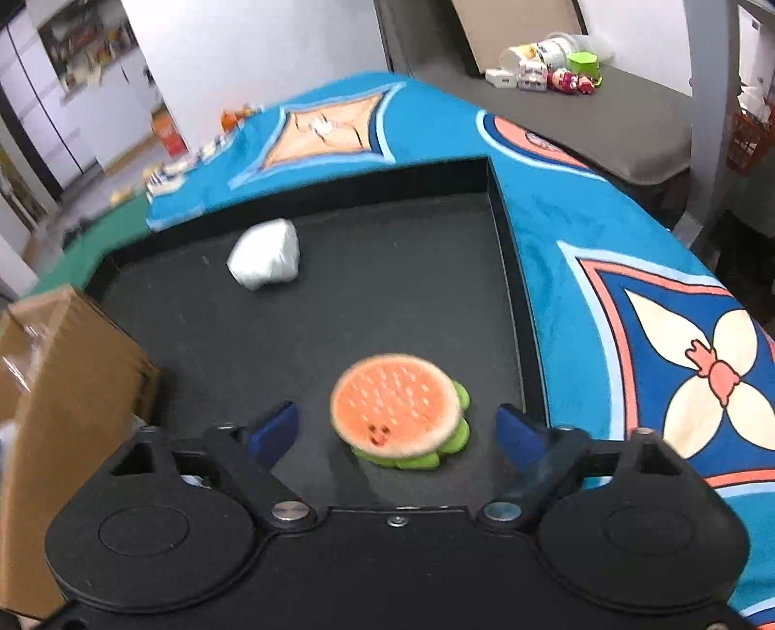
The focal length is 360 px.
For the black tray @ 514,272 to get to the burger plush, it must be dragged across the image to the left.
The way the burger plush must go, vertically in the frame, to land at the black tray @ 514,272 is up.
